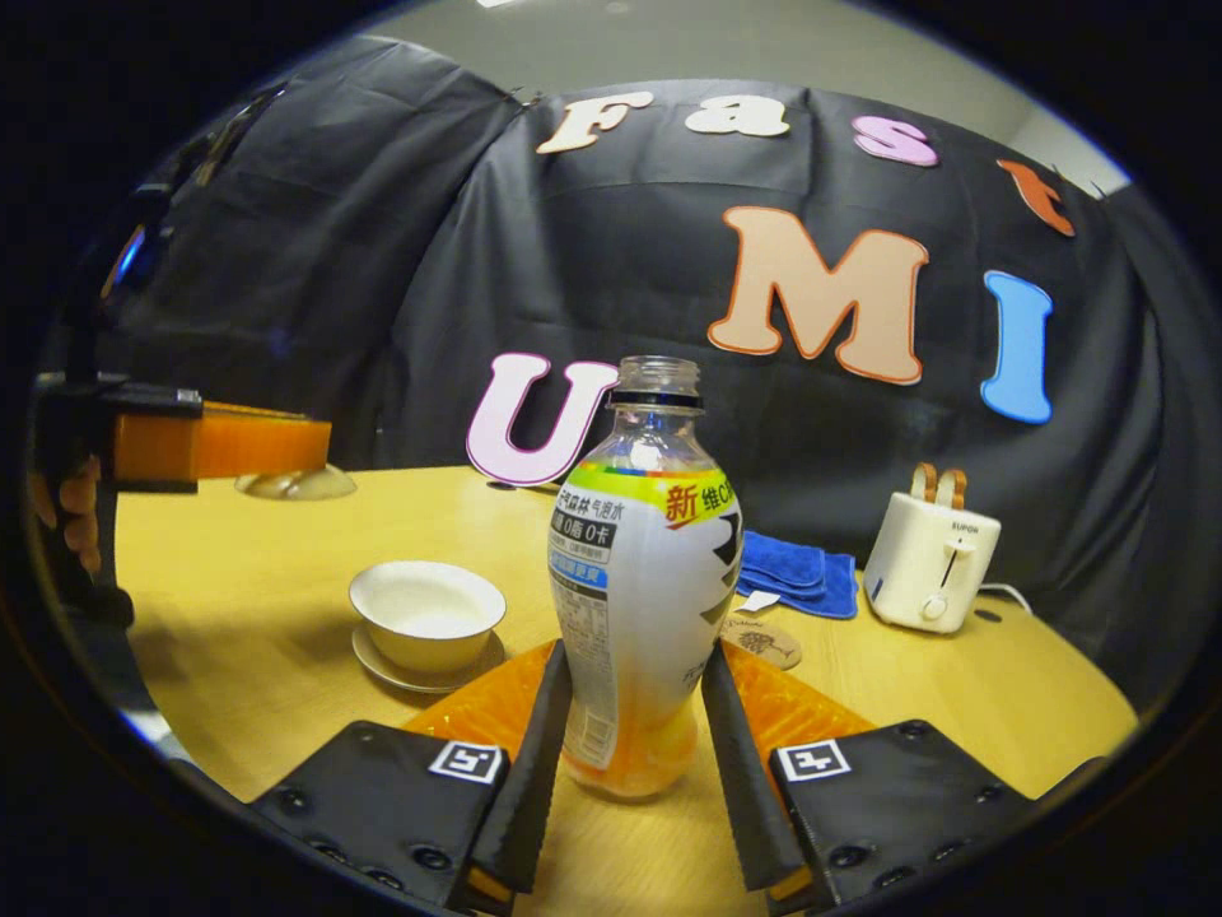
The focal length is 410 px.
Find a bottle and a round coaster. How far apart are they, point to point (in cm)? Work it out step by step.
Bottle: pixel (646, 530), depth ≈ 9.4 cm
Round coaster: pixel (759, 638), depth ≈ 33.7 cm
Offset across the image ≈ 19.6 cm
Depth offset = 33.7 - 9.4 = 24.3 cm
Straight-line distance = sqrt(offset across the image^2 + depth offset^2) = sqrt(19.6^2 + 24.3^2) = 31.2 cm
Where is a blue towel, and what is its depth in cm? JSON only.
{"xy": [782, 562], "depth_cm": 50.9}
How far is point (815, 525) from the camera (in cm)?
63.7
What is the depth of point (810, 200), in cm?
56.5
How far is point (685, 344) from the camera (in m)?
0.690
